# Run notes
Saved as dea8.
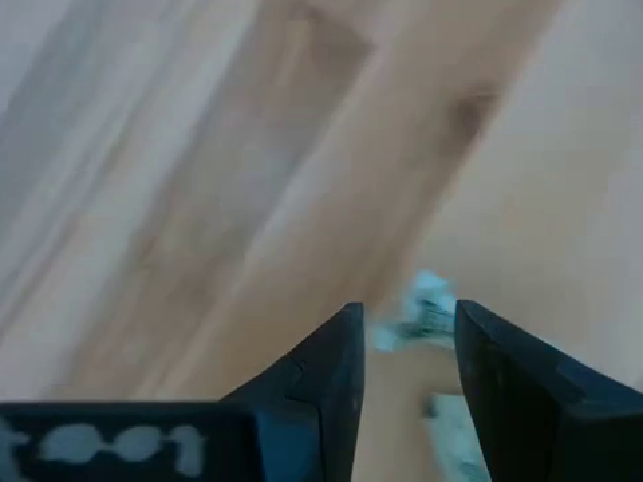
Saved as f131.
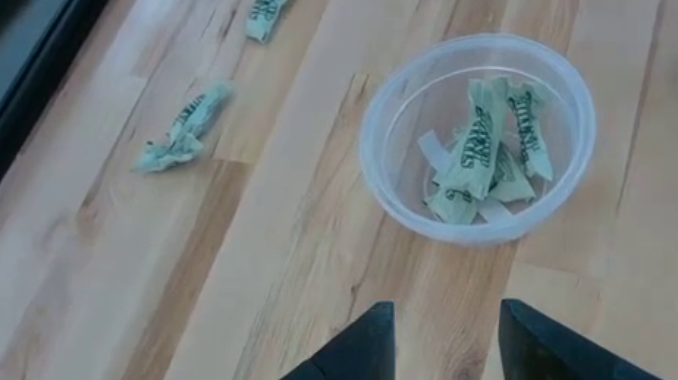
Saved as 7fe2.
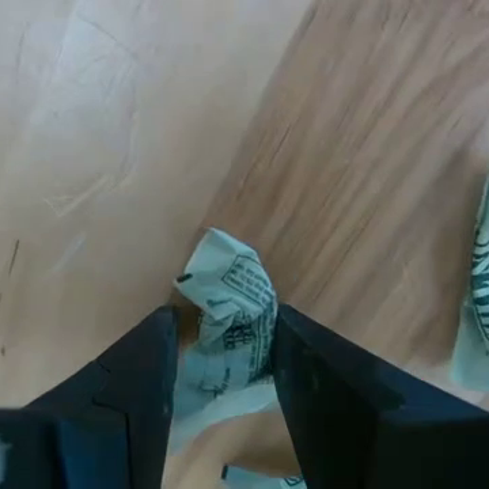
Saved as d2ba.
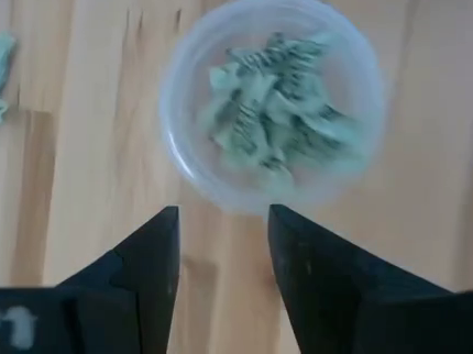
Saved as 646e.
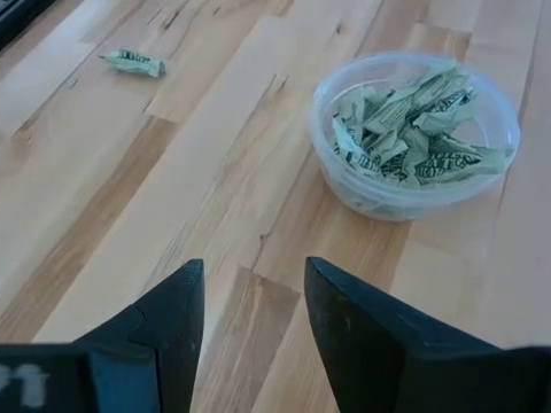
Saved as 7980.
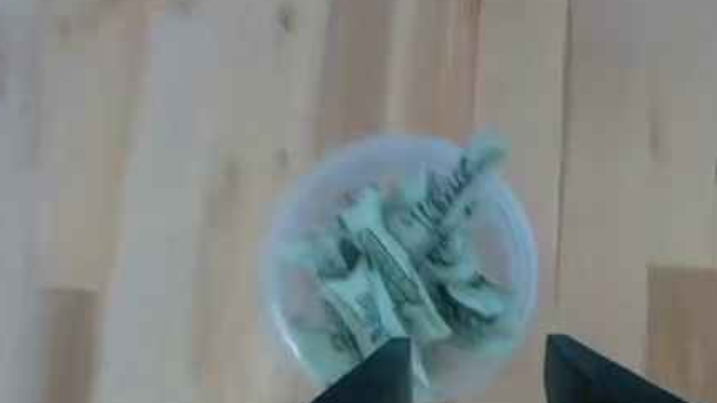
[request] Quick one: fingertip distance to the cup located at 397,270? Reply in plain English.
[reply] 8.6 cm, roughly.
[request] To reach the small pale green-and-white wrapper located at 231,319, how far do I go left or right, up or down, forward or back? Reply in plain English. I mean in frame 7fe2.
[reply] 0.0 cm right, 0.7 cm up and 1.0 cm back to reach the small pale green-and-white wrapper located at 231,319.
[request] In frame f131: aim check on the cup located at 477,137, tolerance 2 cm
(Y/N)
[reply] N
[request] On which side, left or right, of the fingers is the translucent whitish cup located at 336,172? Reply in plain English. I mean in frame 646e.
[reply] right
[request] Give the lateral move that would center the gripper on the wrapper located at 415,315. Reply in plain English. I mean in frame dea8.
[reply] Probably 0.3 cm right.
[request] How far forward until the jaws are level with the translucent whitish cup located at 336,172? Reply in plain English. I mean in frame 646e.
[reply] 9.4 cm more.
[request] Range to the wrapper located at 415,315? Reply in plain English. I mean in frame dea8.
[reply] I'd say 13.9 cm.
